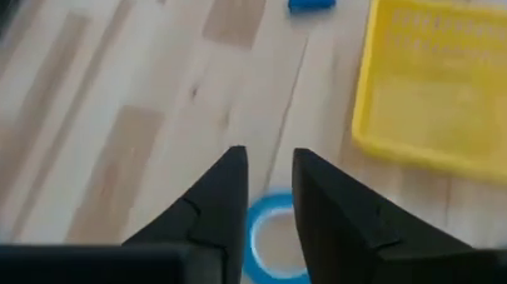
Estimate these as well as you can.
**Measured against the yellow basket at column 495, row 94, does the blue tape roll at column 274, row 204 sit left or right in the frame?**
Left.

**In the image, to move the blue tape roll at column 274, row 204 to the yellow basket at column 495, row 94, is the direction down or up?**
Up.

